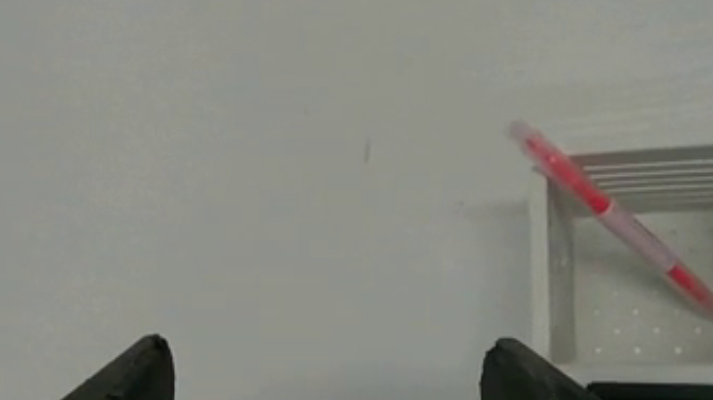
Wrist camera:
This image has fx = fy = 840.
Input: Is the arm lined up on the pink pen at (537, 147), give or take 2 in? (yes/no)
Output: No
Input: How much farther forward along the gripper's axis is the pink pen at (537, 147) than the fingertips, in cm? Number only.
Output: 13.7
